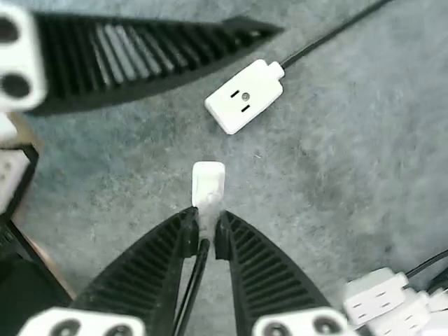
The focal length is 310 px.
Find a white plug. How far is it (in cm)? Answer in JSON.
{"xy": [254, 87], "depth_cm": 21.1}
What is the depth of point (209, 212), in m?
0.141
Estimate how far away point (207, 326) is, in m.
0.280
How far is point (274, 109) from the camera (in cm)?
23.3
